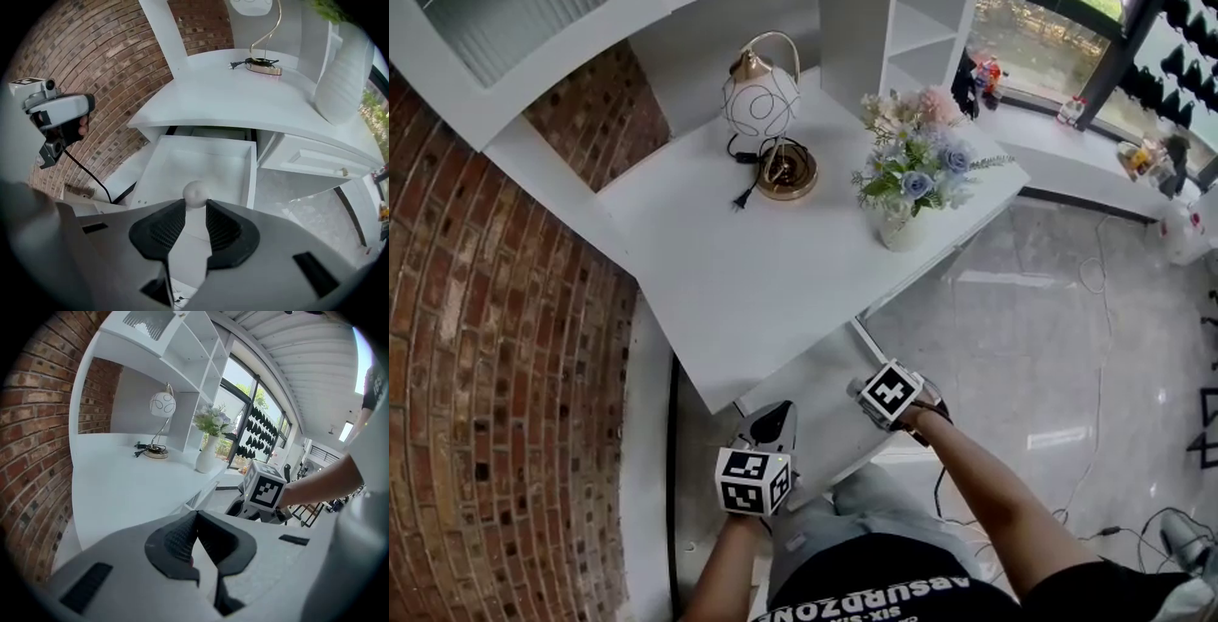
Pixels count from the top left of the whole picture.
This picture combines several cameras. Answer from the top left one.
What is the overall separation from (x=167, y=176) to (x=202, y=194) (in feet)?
0.885

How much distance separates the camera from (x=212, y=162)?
12.83 inches

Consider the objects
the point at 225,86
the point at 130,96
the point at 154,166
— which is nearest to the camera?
the point at 225,86

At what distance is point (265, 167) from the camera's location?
8.78 inches

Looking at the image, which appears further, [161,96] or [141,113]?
[161,96]

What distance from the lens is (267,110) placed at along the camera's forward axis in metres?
0.131

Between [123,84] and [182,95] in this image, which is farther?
[123,84]

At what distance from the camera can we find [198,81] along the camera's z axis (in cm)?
27.9

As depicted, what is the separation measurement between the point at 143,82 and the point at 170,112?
580 millimetres

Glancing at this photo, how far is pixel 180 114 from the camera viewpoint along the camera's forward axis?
183 millimetres

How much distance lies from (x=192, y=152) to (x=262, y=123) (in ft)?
0.899

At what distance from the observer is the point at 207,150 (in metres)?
0.324

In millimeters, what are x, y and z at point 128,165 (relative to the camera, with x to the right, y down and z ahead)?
(-646, 97, 776)

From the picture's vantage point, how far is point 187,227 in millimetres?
244

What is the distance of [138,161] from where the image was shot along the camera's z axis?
2.550 feet

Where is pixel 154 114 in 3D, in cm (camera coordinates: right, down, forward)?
(-10.8, -10.5, 21.9)

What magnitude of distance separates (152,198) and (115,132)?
25.28 inches
